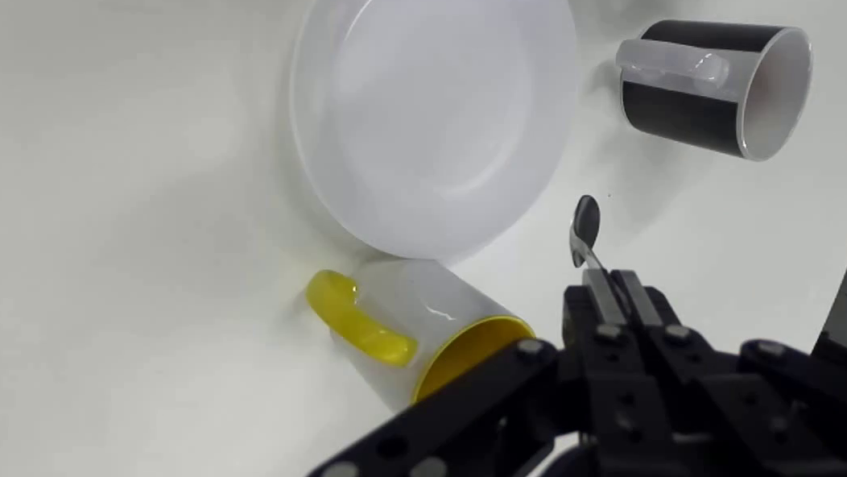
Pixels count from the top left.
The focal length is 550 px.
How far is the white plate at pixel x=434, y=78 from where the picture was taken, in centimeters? Close to 30.9 centimeters.
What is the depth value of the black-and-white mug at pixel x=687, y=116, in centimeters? Depth: 37.7 centimeters.
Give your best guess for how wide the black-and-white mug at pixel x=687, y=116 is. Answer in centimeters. I'd estimate 8.5 centimeters.
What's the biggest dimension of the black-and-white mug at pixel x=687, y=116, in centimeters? Roughly 13.2 centimeters.
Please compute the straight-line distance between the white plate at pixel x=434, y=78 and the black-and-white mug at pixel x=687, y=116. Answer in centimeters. That's roughly 17.9 centimeters.
